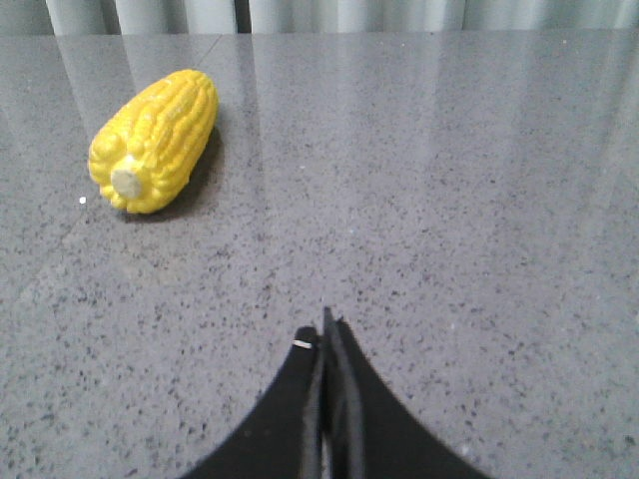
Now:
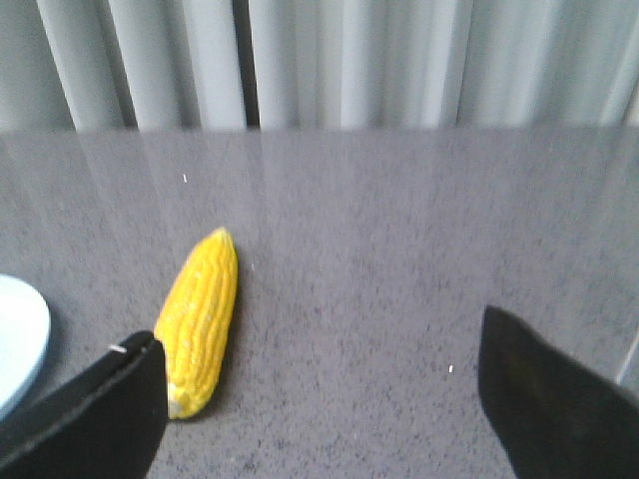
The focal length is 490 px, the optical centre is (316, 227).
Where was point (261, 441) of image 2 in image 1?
[237, 235]
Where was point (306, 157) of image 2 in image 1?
[300, 50]
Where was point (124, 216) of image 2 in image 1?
[97, 85]
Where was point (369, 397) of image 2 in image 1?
[368, 204]
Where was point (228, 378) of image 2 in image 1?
[201, 191]
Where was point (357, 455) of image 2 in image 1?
[353, 245]
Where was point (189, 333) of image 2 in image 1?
[153, 112]
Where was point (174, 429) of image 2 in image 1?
[133, 227]
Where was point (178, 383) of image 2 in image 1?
[136, 153]
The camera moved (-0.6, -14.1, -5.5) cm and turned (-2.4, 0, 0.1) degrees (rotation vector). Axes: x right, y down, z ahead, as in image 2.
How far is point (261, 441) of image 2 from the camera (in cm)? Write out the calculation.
Same point in image 1: (237, 235)
Lens distortion: small
Corrected for the turn = (237, 235) rotated by (2.4, 0, -0.1) degrees = (237, 215)
Disparity in y = 215 − 441 = -226 px
Pixels from centre = 215 − 227 = -12 px
Depth = (focal length × move down − pixels from centre × move ahead) / disparity = (490 × (-14.1) − (-12) × (-5.5)) / (-226) = (-6909 − 66) / (-226) = -6975 / (-226) = 30.9 cm
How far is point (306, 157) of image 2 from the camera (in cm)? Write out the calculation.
Same point in image 1: (300, 50)
Lens distortion: small
Corrected for the turn = (300, 50) rotated by (2.4, 0, -0.1) degrees = (299, 26)
Disparity in y = 26 − 157 = -131 px
Pixels from centre = 26 − 227 = -201 px
Depth = (focal length × move down − pixels from centre × move ahead) / disparity = (490 × (-14.1) − (-201) × (-5.5)) / (-131) = (-6909 − 1105.5) / (-131) = -8014.5 / (-131) = 61.2 cm
